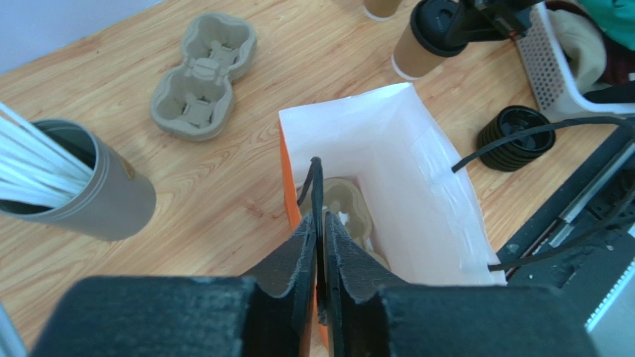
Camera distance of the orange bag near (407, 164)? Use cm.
Roughly 30 centimeters
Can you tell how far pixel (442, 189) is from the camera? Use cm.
Roughly 26 centimeters
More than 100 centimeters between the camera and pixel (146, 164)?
No
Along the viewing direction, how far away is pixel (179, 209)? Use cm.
Roughly 47 centimeters
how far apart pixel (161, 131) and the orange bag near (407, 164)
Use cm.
Roughly 40 centimeters
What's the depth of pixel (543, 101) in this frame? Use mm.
Roughly 573 millimeters
